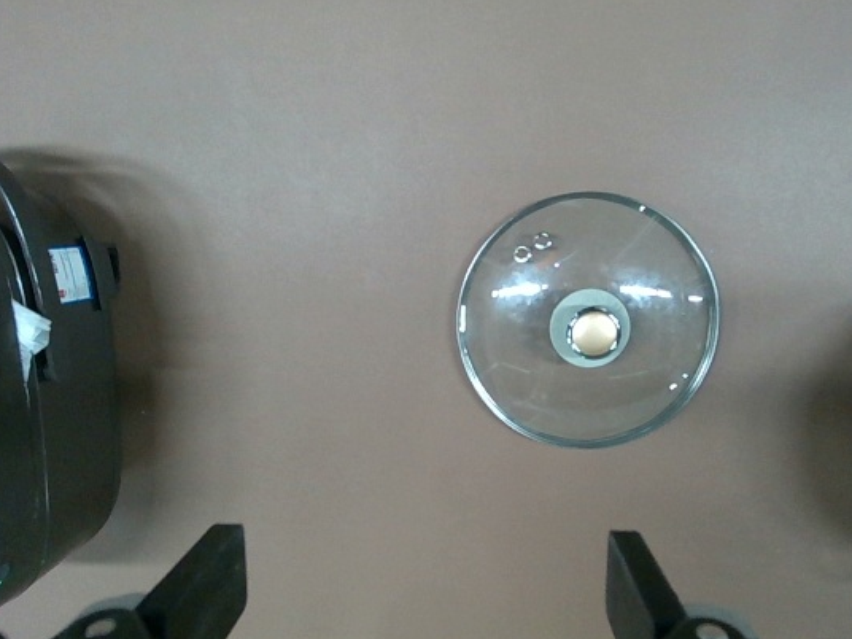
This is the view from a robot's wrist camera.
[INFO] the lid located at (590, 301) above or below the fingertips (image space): above
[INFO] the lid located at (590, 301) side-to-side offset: 11.8 cm to the right
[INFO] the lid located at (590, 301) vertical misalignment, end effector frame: 5.5 cm up
